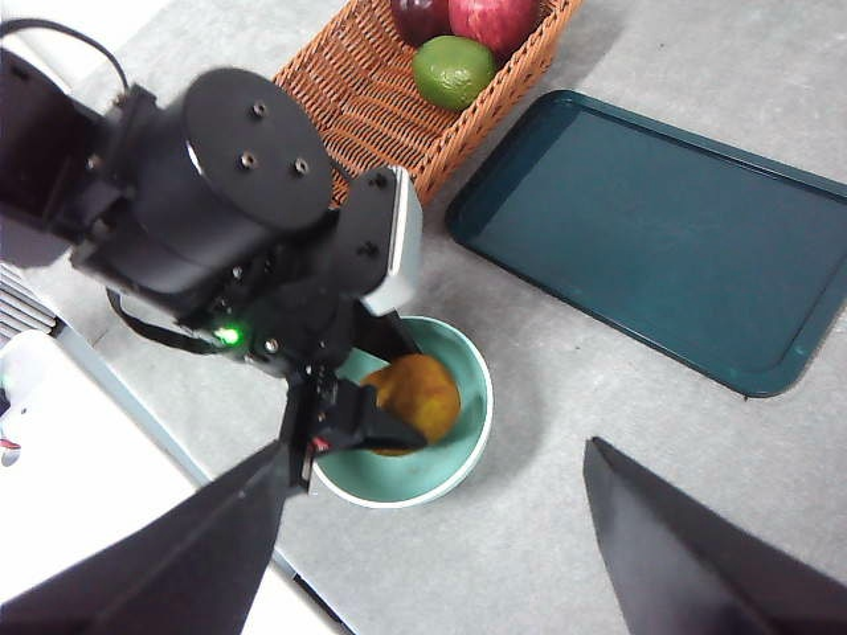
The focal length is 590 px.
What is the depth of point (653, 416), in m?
0.370
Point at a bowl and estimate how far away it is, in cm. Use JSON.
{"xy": [471, 426], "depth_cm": 36.3}
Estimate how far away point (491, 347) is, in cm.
42.0
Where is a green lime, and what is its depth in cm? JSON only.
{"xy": [455, 70], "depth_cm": 46.6}
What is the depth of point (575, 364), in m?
0.398
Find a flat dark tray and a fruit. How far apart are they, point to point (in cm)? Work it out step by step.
Flat dark tray: at (662, 238), depth ≈ 41.7 cm
Fruit: at (410, 398), depth ≈ 34.4 cm
Difference across the image ≈ 20.0 cm
Depth difference = 41.7 - 34.4 = 7.3 cm
Straight-line distance = sqrt(difference across the image^2 + depth difference^2) = sqrt(20.0^2 + 7.3^2) = 21.3 cm
